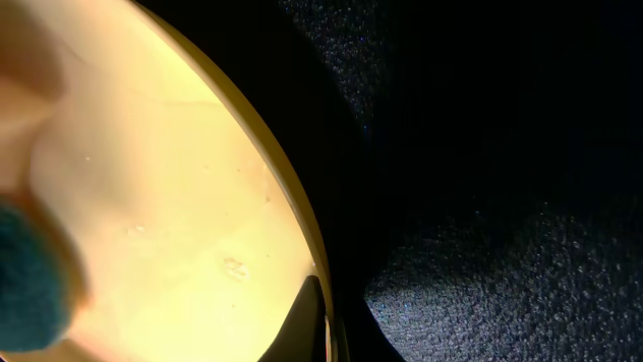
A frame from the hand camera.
Query: Say the depth of the surface at column 270, row 298.
Result: 108 millimetres
Query: What's the depth to the surface at column 510, row 303?
Result: 84 millimetres
Query: How far is the surface at column 26, row 291 from me, looking through this camera?
Result: 131 millimetres
Query: For this photo, is the surface at column 102, row 303 or the surface at column 536, row 213 closer to the camera?
Result: The surface at column 536, row 213
